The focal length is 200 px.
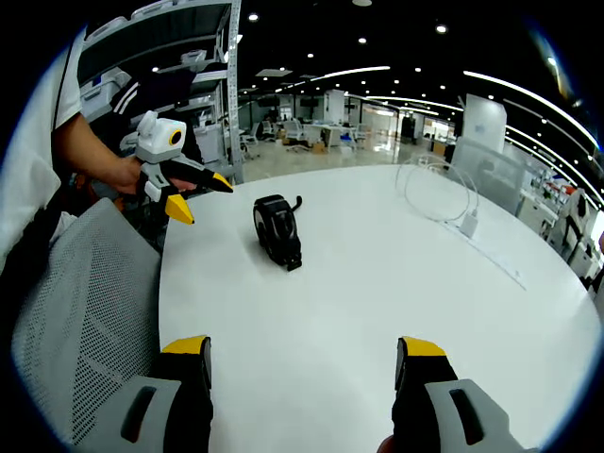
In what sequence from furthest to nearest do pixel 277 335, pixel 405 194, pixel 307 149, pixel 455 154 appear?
pixel 307 149 → pixel 455 154 → pixel 405 194 → pixel 277 335

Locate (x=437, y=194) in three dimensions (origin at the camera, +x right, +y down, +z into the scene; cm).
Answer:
(44.1, -15.1, 54.7)

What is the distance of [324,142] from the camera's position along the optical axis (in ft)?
13.591

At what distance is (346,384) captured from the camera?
150 millimetres

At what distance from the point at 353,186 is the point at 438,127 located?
19.385ft

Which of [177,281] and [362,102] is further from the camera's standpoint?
[362,102]

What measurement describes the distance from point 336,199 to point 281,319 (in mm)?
337

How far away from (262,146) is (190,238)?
474.3 cm

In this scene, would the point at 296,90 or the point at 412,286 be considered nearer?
the point at 412,286

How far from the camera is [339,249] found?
318 millimetres

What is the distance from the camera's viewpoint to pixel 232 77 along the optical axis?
67.5cm

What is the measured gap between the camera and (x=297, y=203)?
44.7cm

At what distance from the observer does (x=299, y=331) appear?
7.90 inches

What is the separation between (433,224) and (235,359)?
0.456 metres

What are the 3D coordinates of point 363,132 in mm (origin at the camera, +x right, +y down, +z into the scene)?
(1499, -2732, 4388)

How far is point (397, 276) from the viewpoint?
264 mm

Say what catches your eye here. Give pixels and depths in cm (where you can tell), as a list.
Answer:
- tape measure [277, 229]: 26.7 cm
- mesh chair [85, 302]

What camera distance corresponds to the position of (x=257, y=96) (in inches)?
175.87
